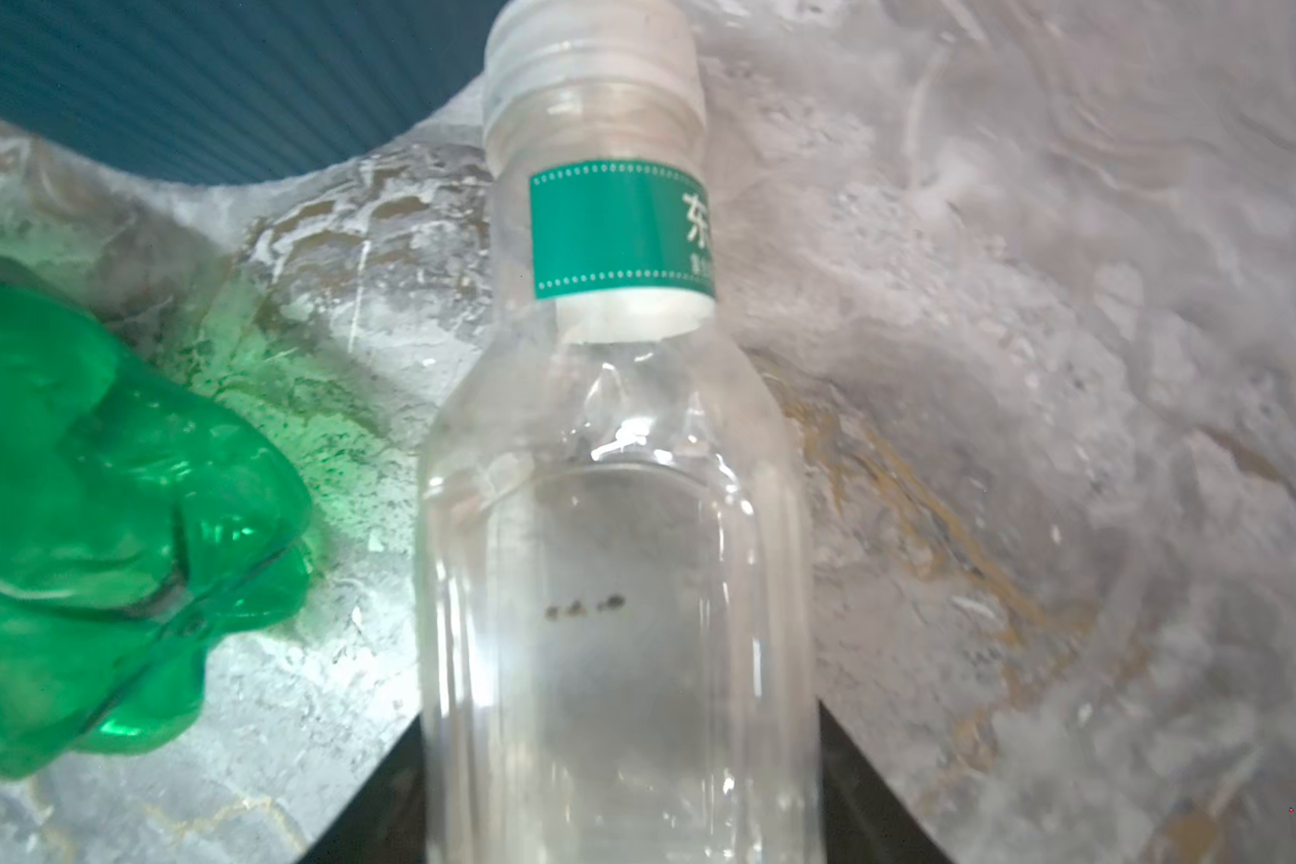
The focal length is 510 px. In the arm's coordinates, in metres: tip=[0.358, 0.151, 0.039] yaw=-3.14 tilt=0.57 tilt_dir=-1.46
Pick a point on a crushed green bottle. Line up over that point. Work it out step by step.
Crushed green bottle: at (118, 510)
Going straight down, the gripper lands at: (623, 652)
Gap right in the picture ≈ -0.080 m
Gap up in the picture ≈ 0.034 m
Picture right, in the arm's axes = (cos(yaw), sin(yaw)) = (cos(-3.14), sin(-3.14)) = (-1.000, -0.002)
Picture up, in the arm's axes = (-sin(yaw), cos(yaw)) = (0.002, -1.000)
Move = gap right × picture right + gap up × picture up = -0.080 × (-1.000, -0.002) + 0.034 × (0.002, -1.000) = (0.080, -0.034) m
Target = tip + move = (0.358, 0.151) + (0.080, -0.034) = (0.438, 0.117) m
Length of the move = √(0.080² + (-0.034)²) = 0.087 m
Already lined up (within 0.02 m)? 0.087 ≥ 0.02, so no
